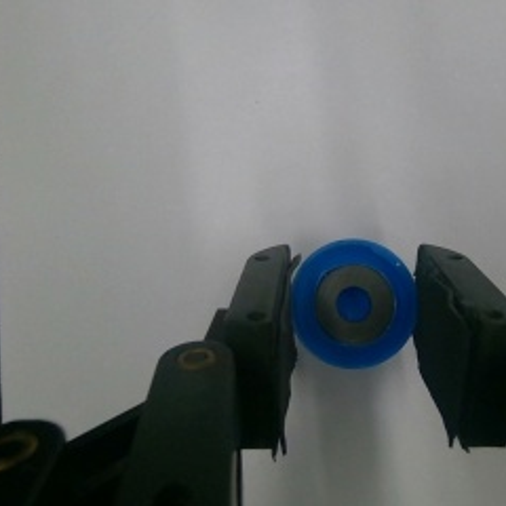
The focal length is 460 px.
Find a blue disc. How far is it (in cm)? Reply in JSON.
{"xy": [353, 283], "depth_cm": 8.7}
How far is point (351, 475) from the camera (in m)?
0.119
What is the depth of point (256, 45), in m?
0.127
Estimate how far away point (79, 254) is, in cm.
12.4
